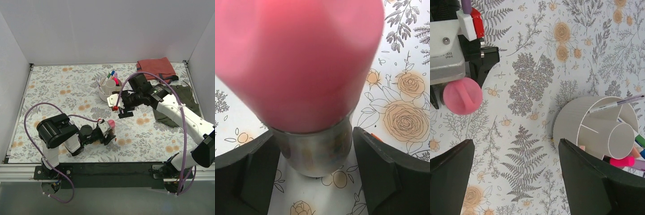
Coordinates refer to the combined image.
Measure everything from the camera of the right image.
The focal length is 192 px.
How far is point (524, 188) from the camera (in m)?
0.393
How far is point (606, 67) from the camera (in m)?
0.438
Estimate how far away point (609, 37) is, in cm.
43.3
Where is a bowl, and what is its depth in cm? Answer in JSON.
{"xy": [576, 126], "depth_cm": 31.4}
